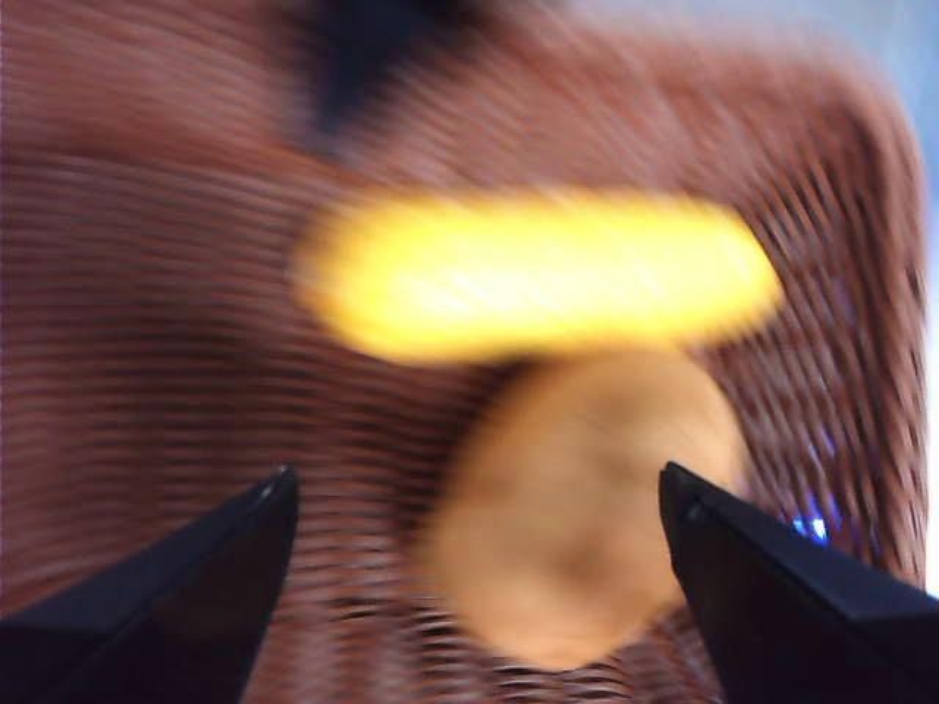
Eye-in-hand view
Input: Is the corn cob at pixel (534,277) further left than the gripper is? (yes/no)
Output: no
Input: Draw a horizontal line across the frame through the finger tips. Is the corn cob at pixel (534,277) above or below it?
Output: above
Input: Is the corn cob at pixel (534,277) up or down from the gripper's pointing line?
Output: up
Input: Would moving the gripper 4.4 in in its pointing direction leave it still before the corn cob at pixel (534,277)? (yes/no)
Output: no
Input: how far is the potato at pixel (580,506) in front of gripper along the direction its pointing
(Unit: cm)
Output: about 3.0 cm
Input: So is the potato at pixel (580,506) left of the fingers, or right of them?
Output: right
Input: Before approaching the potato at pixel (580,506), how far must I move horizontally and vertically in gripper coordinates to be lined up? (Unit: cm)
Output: right: 2.5 cm, down: 2.4 cm
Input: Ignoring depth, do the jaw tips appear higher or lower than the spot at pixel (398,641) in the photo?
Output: higher
